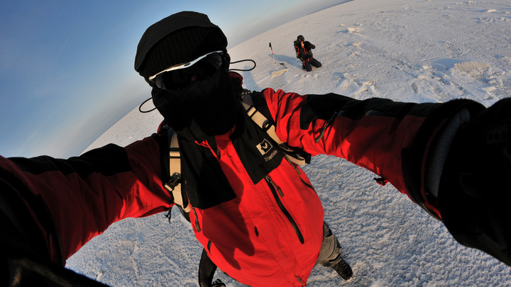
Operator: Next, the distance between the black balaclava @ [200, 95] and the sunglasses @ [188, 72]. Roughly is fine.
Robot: 2 inches
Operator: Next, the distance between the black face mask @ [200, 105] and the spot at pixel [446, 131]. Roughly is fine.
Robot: 15 inches
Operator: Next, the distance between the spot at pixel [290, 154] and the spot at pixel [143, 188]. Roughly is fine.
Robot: 12 inches
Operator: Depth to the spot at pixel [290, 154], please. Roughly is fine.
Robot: I'd estimate 19 inches.
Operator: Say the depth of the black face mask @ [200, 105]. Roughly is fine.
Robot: 18 inches from the camera.
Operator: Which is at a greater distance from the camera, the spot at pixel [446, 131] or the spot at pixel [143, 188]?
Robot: The spot at pixel [143, 188] is the farther one.
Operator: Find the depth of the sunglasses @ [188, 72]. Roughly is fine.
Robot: It's about 19 inches away.
